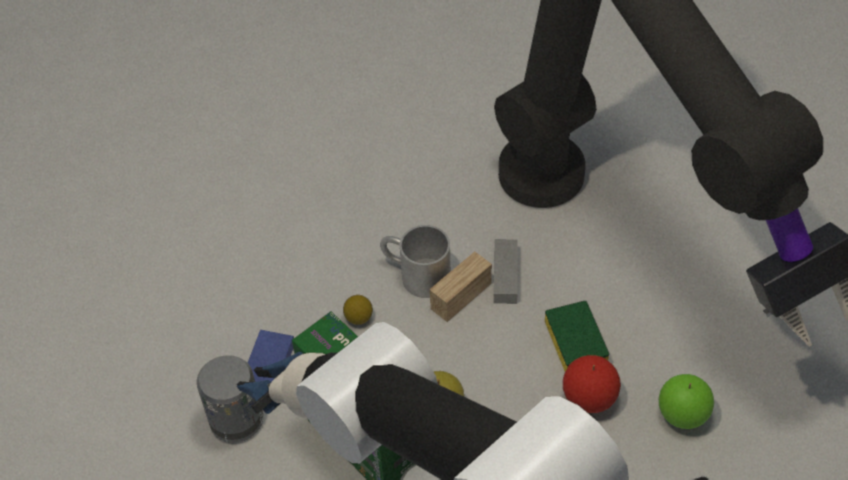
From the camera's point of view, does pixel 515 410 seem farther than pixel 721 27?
No

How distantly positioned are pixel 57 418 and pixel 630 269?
2.752ft

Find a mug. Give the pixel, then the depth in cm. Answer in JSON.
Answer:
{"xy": [421, 251], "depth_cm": 192.8}

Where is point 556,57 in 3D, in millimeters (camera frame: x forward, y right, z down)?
(1758, 177, -244)

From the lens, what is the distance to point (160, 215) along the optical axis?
6.613 feet

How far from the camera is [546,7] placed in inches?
66.86

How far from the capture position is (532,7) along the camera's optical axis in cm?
227.4

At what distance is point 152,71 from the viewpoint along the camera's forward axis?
2209 millimetres

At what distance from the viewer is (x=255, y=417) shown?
1.747m

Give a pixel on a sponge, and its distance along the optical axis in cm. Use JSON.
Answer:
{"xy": [575, 332], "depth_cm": 182.5}

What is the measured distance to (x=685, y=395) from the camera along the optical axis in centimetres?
171.4

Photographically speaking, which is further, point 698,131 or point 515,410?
point 698,131

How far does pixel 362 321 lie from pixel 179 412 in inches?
11.10

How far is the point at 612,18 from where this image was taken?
2.250 meters

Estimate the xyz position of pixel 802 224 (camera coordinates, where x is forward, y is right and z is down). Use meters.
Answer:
(1.550, 0.447, -0.018)

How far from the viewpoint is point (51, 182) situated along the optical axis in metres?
2.064

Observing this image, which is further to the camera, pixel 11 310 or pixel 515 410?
pixel 11 310

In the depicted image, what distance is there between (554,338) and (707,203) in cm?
35.5

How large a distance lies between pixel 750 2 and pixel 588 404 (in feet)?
2.920
